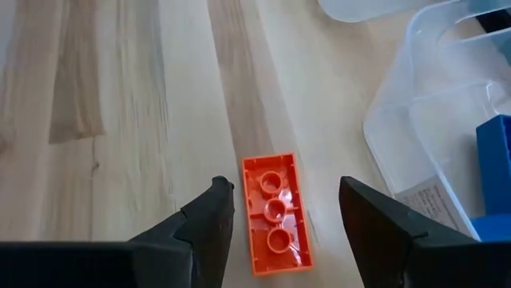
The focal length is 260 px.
**9 cm forward along the gripper axis — would that still leave it short of the blue block seen at x=493, y=131? Yes or no?**
No.

**1 cm forward along the gripper axis — would that still leave it short of the orange studded plastic brick seen at x=277, y=227? Yes or no?**
Yes.

**For a straight-on approach to the orange studded plastic brick seen at x=277, y=227, what lateral and vertical repositioning does the gripper need first? Answer in a sentence.**
To aim the arm at the orange studded plastic brick seen at x=277, y=227, jog it 0.1 cm left and 3.5 cm down.

**how much do we translate the arm in the plane normal to the approach direction to target the blue block seen at x=493, y=131
Answer in a sentence.**
Pointing the fingers straight at the blue block seen at x=493, y=131 calls for a shift of 13.2 cm right and 0.9 cm up.

